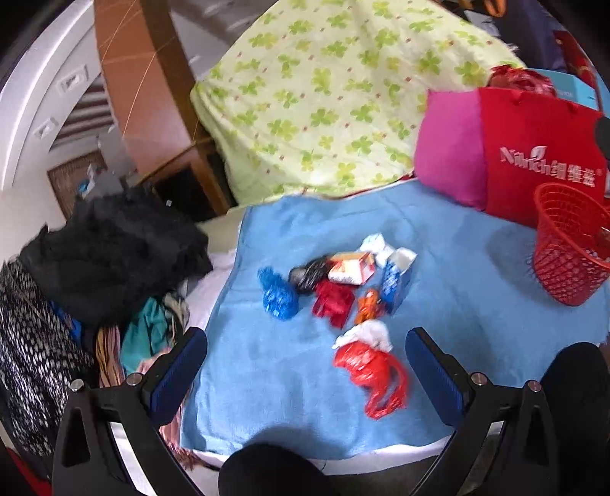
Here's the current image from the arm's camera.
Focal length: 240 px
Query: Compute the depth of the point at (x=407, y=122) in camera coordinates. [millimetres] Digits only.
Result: 815
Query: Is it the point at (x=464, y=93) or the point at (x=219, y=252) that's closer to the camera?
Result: point at (x=464, y=93)
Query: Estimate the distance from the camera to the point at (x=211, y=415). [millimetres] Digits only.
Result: 321
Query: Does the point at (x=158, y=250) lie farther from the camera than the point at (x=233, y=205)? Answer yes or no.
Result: no
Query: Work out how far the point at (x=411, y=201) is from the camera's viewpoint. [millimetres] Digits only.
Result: 657
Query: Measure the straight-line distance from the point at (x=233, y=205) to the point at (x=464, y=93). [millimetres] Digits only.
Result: 1139
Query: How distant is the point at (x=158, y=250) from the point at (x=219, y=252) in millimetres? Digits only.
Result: 277
